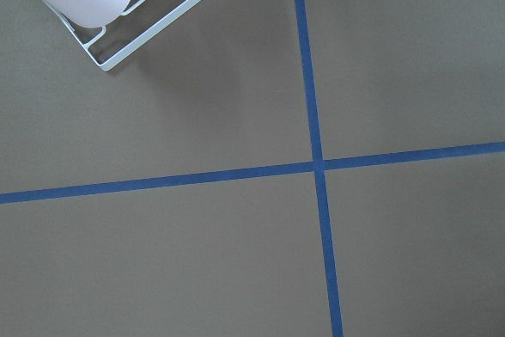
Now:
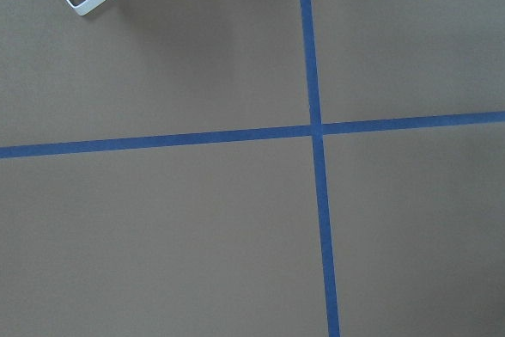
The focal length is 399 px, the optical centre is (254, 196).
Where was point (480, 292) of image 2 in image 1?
[481, 316]
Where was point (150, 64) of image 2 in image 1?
[166, 111]
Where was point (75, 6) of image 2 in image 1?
[100, 64]
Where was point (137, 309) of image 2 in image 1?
[158, 334]
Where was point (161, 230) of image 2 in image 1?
[178, 261]
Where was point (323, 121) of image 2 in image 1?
[324, 158]
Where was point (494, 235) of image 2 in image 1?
[493, 261]
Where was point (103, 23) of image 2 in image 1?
[125, 77]
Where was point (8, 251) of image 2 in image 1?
[43, 282]
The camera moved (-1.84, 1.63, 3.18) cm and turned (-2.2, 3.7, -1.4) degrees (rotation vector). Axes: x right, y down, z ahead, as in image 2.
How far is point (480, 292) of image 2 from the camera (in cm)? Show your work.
Match in image 1: (481, 316)
Lens distortion: small
With the camera's turn undone = (481, 316) rotated by (2.2, -3.7, 1.4) degrees = (443, 301)
Parallax in x = 443 - 480 = -37 px
Pixels from centre = 443 - 254 = 189 px
Depth = (focal length · move right - pixels from centre · move ahead) / parallax = (399 · (-1.84) - 189 · 3.18) / (-37) = (-734.16 - 601.02) / (-37) = -1335.18 / (-37) = 36.1 cm
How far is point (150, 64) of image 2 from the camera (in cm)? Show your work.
Match in image 1: (166, 111)
Lens distortion: small
With the camera's turn undone = (166, 111) rotated by (2.2, -3.7, 1.4) degrees = (140, 91)
Parallax in y = 91 - 64 = 27 px
Pixels from centre = 91 - 196 = -105 px
Depth = (focal length · move down - pixels from centre · move ahead) / parallax = (399 · 1.63 - (-105) · 3.18) / 27 = (650.37 - (-333.9)) / 27 = 984.27 / 27 = 36.5 cm
